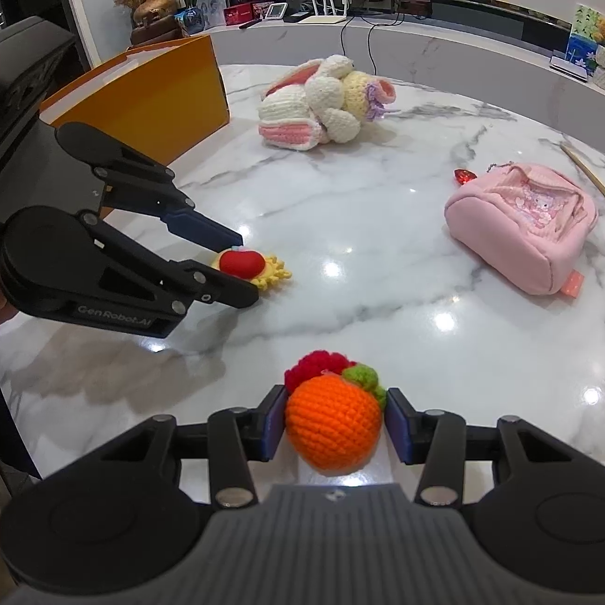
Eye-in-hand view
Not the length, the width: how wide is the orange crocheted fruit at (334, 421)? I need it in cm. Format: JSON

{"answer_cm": 4}

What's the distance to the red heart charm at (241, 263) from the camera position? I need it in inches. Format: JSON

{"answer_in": 8}

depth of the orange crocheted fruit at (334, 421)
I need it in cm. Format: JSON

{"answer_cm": 12}

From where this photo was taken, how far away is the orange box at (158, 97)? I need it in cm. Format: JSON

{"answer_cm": 26}

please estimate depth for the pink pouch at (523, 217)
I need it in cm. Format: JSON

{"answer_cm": 19}

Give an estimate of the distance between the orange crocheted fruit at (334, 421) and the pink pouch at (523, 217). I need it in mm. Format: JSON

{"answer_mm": 168}

